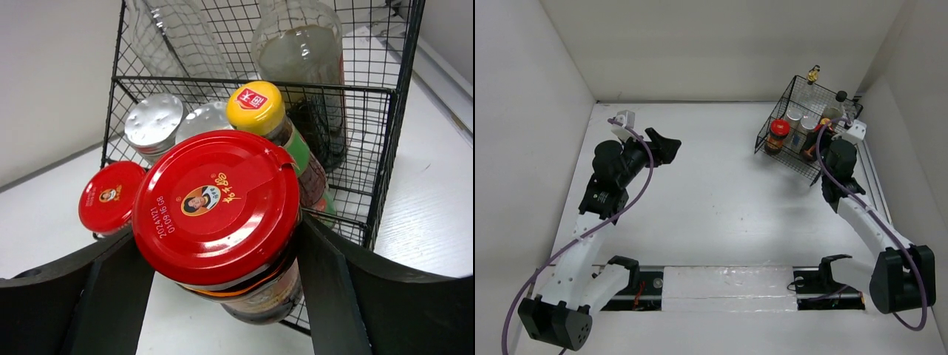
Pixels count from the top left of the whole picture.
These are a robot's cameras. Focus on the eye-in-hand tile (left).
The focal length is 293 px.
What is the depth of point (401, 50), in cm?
42.8
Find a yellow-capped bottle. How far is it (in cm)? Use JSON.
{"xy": [255, 107], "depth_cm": 15.7}
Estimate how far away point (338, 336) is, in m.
0.087
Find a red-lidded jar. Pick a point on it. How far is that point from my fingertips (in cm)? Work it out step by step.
Where the fingertips would meet: pixel (227, 217), depth ≈ 14.9 cm
Red-lidded jar: pixel (218, 208), depth ≈ 10.3 cm
Ahead = object depth - fingertip depth = 10.3 - 14.9 = -4.6 cm
Right of the fingertips ≈ -0.2 cm
Down from the fingertips ≈ -0.9 cm
Straight-line distance = sqrt(ahead^2 + right^2 + down^2) = sqrt((-4.6)^2 + (-0.2)^2 + (-0.9)^2) = 4.7 cm
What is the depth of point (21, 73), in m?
0.449
